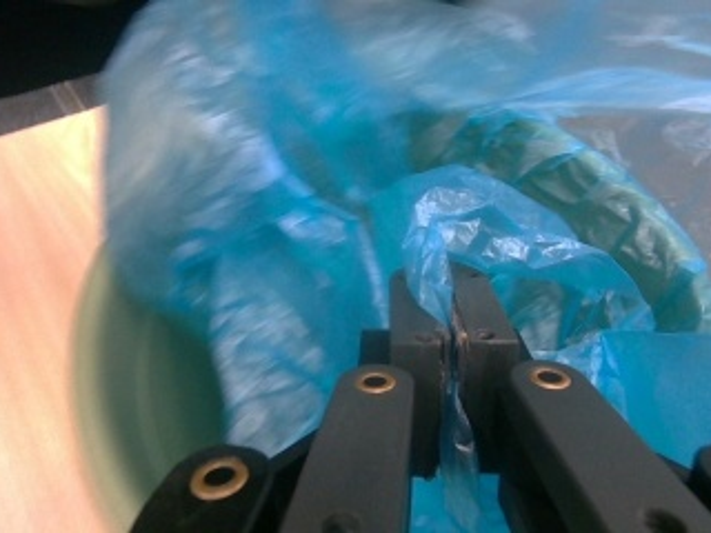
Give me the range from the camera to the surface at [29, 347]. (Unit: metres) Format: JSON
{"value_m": 0.35}

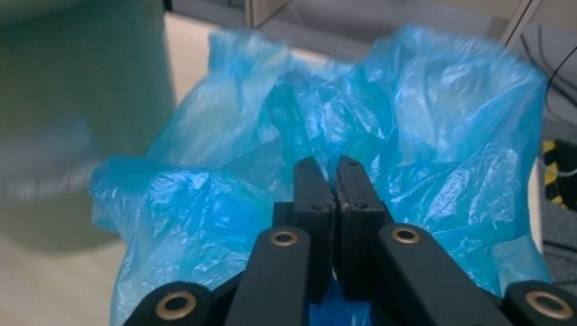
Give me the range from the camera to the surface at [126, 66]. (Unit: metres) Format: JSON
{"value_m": 0.19}

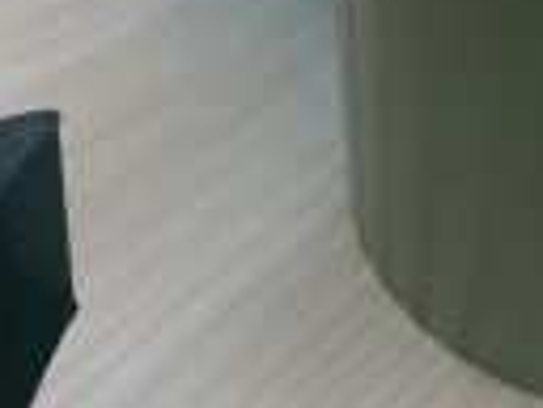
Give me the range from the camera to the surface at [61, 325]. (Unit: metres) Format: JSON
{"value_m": 0.10}

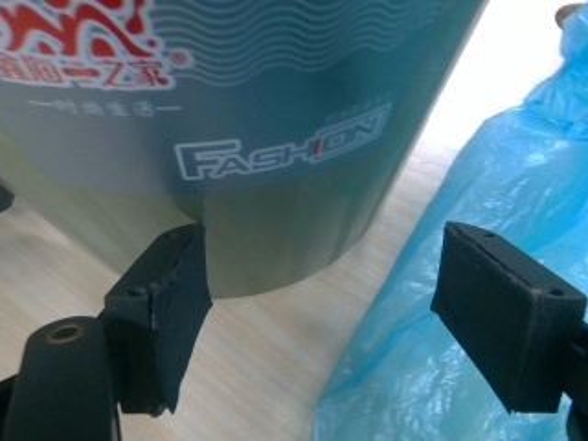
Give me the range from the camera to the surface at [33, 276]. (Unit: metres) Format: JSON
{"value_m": 0.16}

